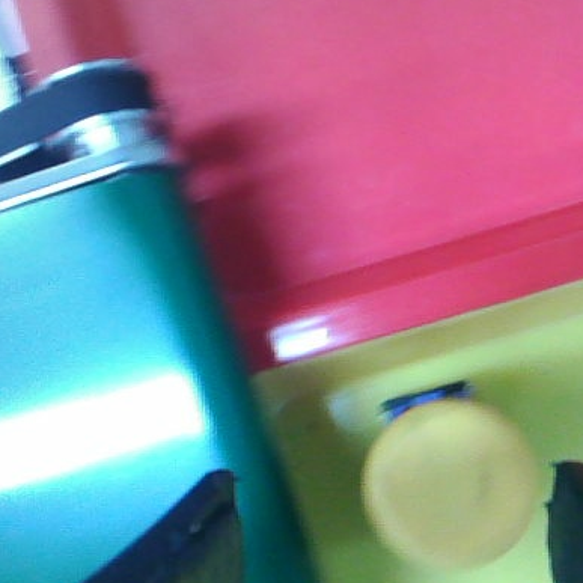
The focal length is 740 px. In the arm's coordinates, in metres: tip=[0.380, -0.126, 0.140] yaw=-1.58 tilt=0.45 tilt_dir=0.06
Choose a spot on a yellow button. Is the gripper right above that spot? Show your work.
Yellow button: at (452, 473)
Going straight down, the gripper lands at: (417, 486)
Offset right in the image ≈ 0.007 m
Offset up in the image ≈ 0.002 m
Image right, in the arm's axes = (cos(yaw), sin(yaw)) = (cos(-1.58), sin(-1.58)) = (-0.009, -1.000)
Image up, in the arm's axes = (-sin(yaw), cos(yaw)) = (1.000, -0.009)
Move = offset right × image right + offset up × image up = 0.007 × (-0.009, -1.000) + 0.002 × (1.000, -0.009) = (0.002, -0.007) m
New position = tip + move = (0.380, -0.126) + (0.002, -0.007) = (0.382, -0.133) m
Length of the move = √(0.002² + (-0.007)²) = 0.007 m
Lined up (within 0.02 m)? 0.007 < 0.02, so yes
